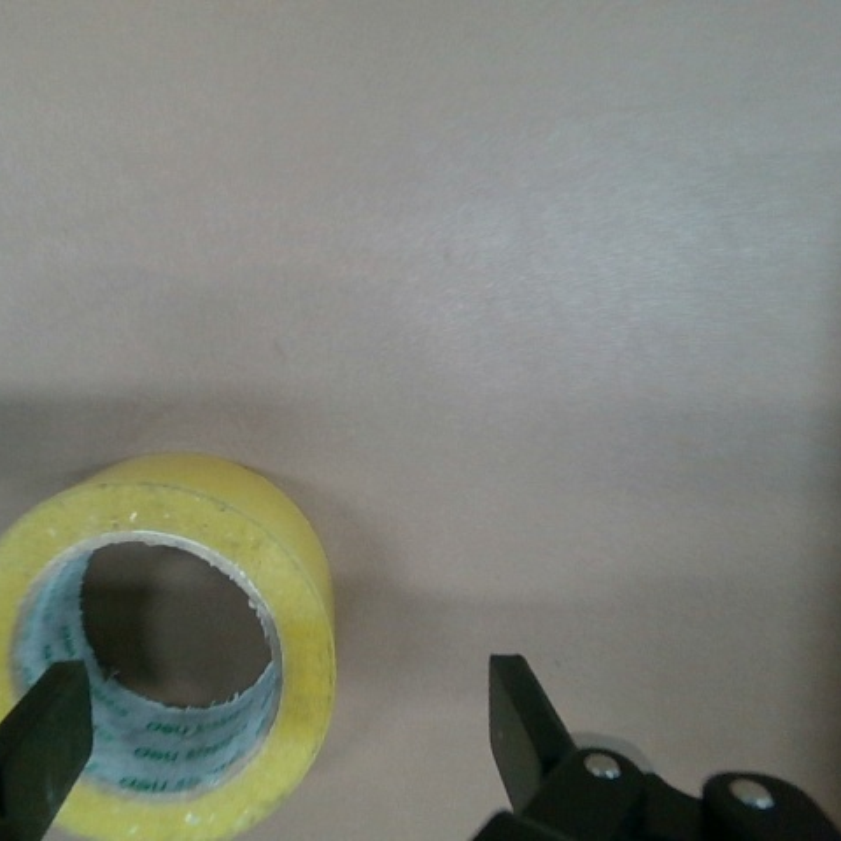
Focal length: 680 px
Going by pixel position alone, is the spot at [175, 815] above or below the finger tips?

below

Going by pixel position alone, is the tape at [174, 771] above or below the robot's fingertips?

below

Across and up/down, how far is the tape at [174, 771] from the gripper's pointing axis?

left by 3.7 centimeters, down by 4.8 centimeters

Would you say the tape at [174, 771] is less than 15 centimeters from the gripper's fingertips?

yes

